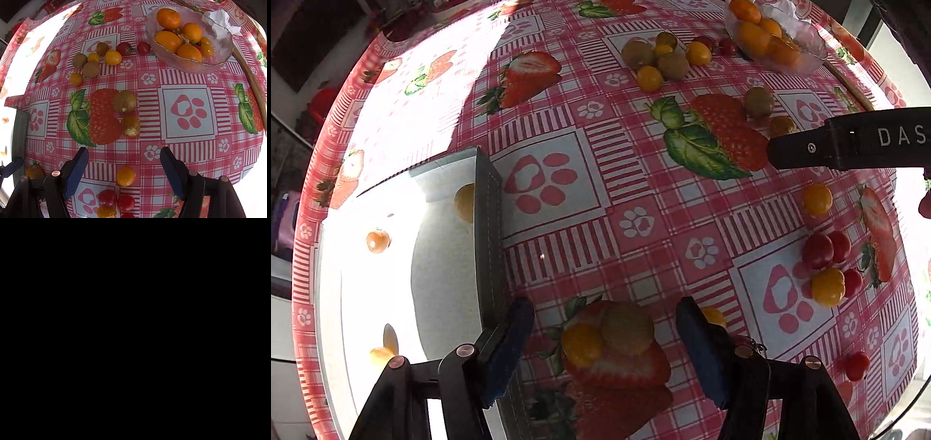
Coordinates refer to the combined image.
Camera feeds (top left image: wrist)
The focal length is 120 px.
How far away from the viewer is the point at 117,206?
11.8 centimetres

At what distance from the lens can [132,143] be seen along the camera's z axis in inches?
5.45

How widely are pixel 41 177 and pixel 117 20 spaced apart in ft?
1.080

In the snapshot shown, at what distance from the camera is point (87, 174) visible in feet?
0.438

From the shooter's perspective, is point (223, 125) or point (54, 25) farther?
point (54, 25)

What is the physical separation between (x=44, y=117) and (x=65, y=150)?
0.076 m

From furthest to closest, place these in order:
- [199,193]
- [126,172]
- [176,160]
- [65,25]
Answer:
1. [65,25]
2. [126,172]
3. [176,160]
4. [199,193]

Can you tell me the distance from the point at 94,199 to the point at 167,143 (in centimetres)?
12.2

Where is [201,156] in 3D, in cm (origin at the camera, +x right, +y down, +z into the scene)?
(8.3, 5.5, 12.2)

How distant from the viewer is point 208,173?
0.373 ft

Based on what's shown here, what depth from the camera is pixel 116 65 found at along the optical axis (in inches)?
6.77

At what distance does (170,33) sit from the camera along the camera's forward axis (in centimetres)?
13.4

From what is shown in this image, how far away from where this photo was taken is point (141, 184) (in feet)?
0.404

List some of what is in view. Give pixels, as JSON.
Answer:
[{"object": "clear glass bowl", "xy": [222, 48]}]

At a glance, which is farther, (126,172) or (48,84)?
(48,84)

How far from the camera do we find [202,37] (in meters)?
0.144

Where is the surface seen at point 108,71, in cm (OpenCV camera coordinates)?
(-3.6, -5.6, 17.1)

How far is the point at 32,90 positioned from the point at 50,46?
0.415 feet
